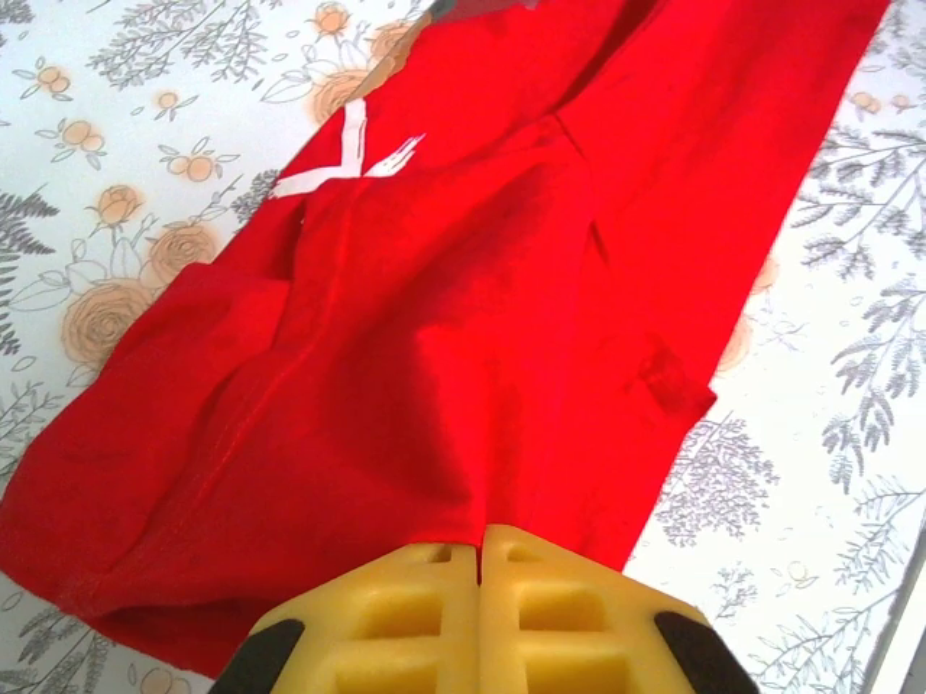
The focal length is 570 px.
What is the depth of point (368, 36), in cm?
28.3
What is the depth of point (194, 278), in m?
0.221
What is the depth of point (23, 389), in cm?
22.4
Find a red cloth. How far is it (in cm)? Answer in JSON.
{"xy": [294, 357], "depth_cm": 20.1}
